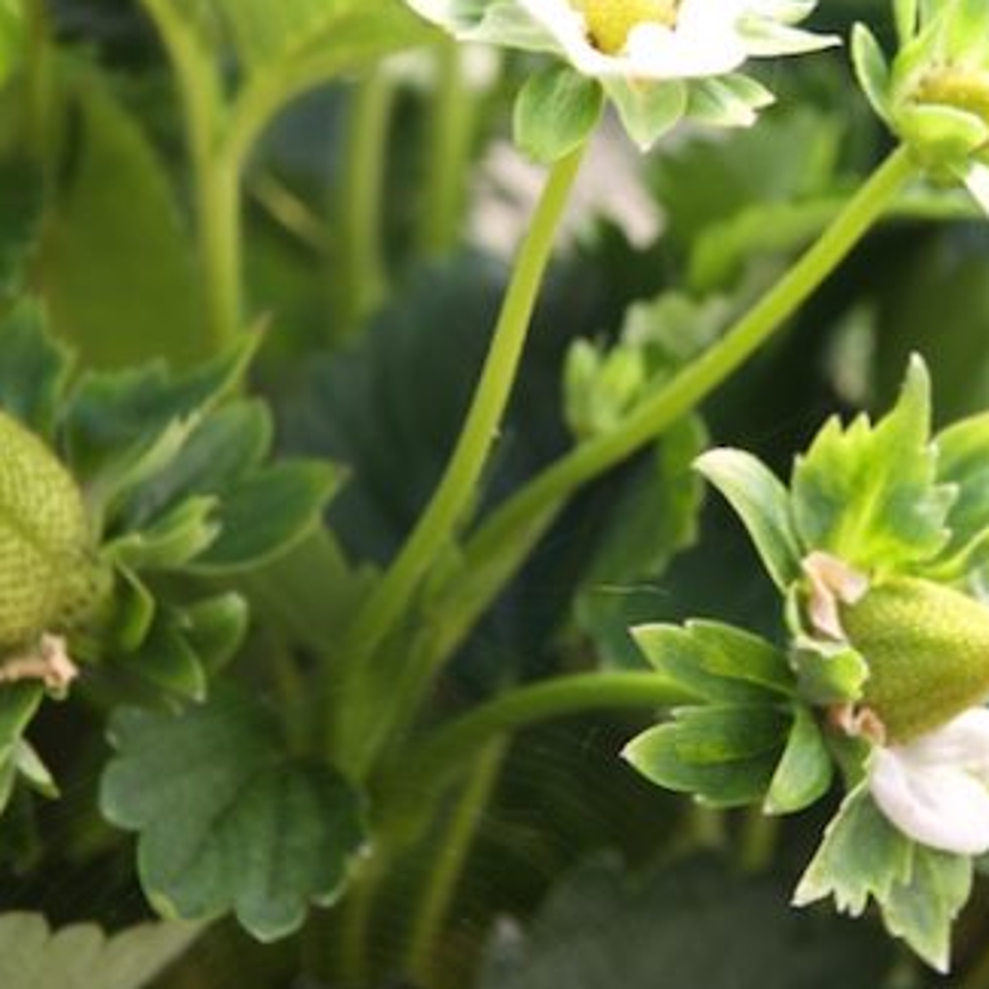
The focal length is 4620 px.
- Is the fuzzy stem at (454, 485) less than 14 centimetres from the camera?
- No
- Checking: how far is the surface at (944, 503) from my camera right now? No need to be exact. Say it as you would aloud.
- Twenty-nine centimetres
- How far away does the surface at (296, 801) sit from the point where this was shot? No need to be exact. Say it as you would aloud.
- Thirty-three centimetres
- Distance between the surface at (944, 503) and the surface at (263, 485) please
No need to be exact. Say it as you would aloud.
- Six centimetres
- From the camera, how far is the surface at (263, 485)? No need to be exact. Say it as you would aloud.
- Thirty-three centimetres
